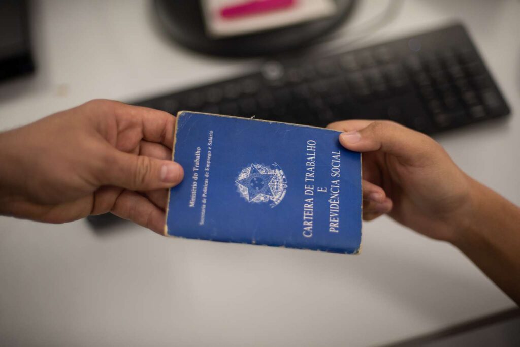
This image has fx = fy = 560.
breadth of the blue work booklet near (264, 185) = 0.092 m
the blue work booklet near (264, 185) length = 0.142 m
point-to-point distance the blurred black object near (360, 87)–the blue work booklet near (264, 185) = 0.169 m
